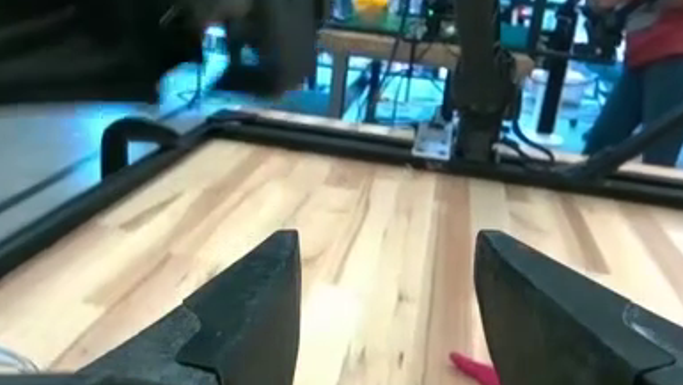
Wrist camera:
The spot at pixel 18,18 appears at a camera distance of 14.3 cm.
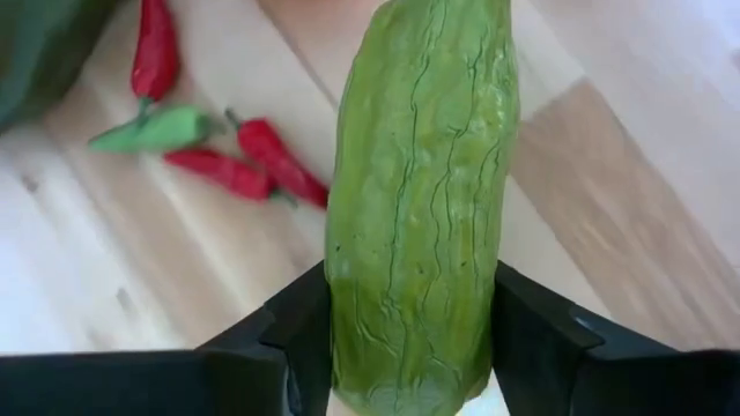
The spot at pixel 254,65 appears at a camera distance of 16.8 cm.
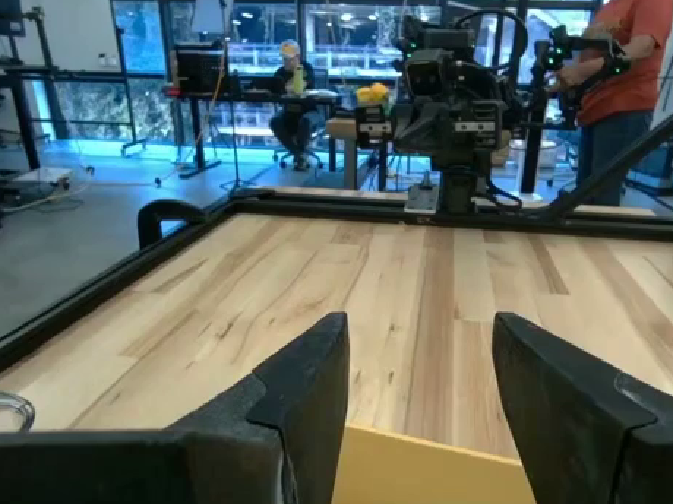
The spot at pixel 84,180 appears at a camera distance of 446.2 cm.
